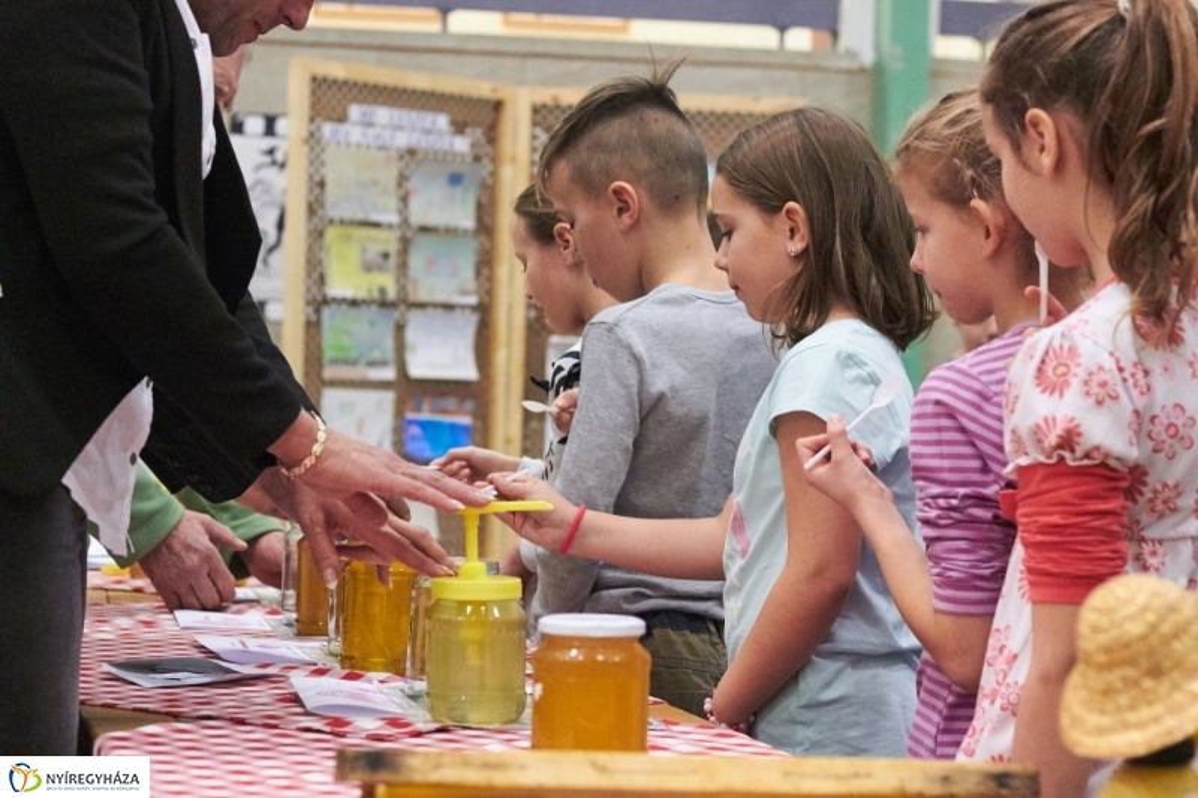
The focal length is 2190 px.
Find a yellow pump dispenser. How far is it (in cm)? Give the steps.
Position in the image: (476, 637)
Opposite edges: (467, 723), (491, 502)
Size in the image = √((491 - 467)² + (723 - 502)²) = 222 px
Physical size ≈ 19.3 cm
Distance = focal length × physical size / size in the image = 2190 × 19.3 / 222 = 190.4 cm
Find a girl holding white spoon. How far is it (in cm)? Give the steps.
Position in the image: (953, 418)
Opposite edges: (930, 755), (971, 90)
Size in the image = √((971 - 930)² + (755 - 90)²) = 666 px
Physical size ≈ 60.1 cm
Distance = focal length × physical size / size in the image = 2190 × 60.1 / 666 = 197.6 cm
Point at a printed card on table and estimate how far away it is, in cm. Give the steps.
Position in the image: (265, 650)
Opposite edges: (196, 641), (336, 661)
Size in the image = √((336 - 196)² + (661 - 641)²) = 141 px
Physical size ≈ 14.8 cm
Distance = focal length × physical size / size in the image = 2190 × 14.8 / 141 = 229.9 cm
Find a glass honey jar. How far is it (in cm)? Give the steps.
Position in the image: (590, 684)
Opposite edges: (590, 614), (593, 750)
Size in the image = √((593 - 590)² + (750 - 614)²) = 136 px
Physical size ≈ 10.6 cm
Distance = focal length × physical size / size in the image = 2190 × 10.6 / 136 = 170.7 cm
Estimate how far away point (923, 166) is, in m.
2.115
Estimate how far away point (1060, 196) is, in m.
1.785
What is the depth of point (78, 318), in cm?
188.1
